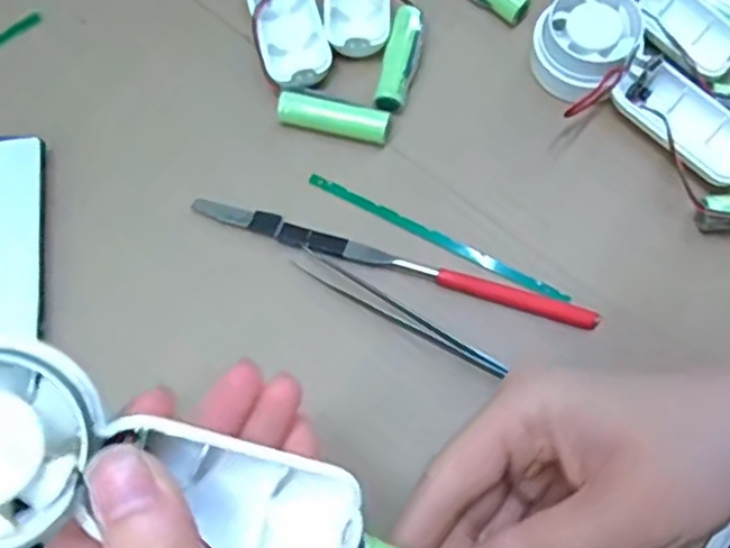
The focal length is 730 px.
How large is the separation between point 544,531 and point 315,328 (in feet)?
0.444

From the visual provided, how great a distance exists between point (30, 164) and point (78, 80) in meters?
0.048

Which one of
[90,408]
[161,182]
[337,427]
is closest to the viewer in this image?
[90,408]

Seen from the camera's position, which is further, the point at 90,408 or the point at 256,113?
the point at 256,113

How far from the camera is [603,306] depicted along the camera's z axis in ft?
1.005

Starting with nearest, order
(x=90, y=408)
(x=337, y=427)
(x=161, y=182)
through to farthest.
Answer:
1. (x=90, y=408)
2. (x=337, y=427)
3. (x=161, y=182)

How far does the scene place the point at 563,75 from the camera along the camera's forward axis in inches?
12.70

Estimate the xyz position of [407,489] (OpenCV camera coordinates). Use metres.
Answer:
(0.016, 0.084, 0.284)

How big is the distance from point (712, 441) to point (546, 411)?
0.048m

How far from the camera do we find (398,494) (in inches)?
11.14

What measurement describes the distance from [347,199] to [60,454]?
0.189 metres

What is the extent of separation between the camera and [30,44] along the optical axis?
0.348m

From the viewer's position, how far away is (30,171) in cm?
31.9

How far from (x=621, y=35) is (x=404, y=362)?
171 millimetres

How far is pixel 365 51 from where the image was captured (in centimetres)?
33.4

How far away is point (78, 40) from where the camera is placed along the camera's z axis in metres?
0.346

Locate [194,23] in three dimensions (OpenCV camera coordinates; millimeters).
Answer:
(-82, -121, 352)

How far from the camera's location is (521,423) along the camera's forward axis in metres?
0.214

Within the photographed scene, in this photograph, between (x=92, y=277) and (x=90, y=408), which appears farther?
(x=92, y=277)

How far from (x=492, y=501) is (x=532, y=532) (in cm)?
2.8

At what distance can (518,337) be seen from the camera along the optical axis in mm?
299

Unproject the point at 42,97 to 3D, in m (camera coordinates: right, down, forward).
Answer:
(-0.149, -0.082, 0.336)

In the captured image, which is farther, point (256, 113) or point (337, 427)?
point (256, 113)
